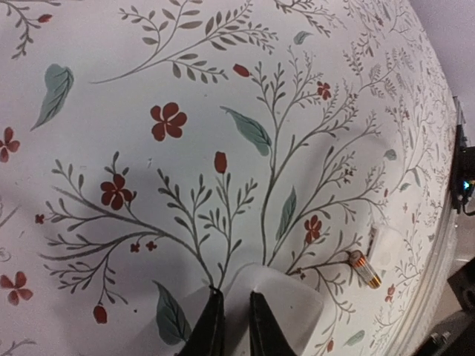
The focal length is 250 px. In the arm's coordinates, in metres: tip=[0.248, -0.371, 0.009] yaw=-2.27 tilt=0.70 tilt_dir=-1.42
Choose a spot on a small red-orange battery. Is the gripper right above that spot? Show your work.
Small red-orange battery: pixel (357, 259)
Spot straight below the gripper: (220, 291)
Gap right in the picture ≈ 0.094 m
Gap up in the picture ≈ -0.001 m
Picture right, in the arm's axes = (cos(yaw), sin(yaw)) = (cos(-2.27), sin(-2.27)) = (-0.644, -0.765)
Picture up, in the arm's axes = (-sin(yaw), cos(yaw)) = (0.765, -0.644)
Move = gap right × picture right + gap up × picture up = 0.094 × (-0.644, -0.765) + (-0.001) × (0.765, -0.644) = (-0.061, -0.071) m
Goal = tip + move = (0.248, -0.371) + (-0.061, -0.071) = (0.187, -0.442) m
Length of the move = √((-0.061)² + (-0.071)²) = 0.094 m
Lined up (within 0.02 m)? 0.094 ≥ 0.02, so no
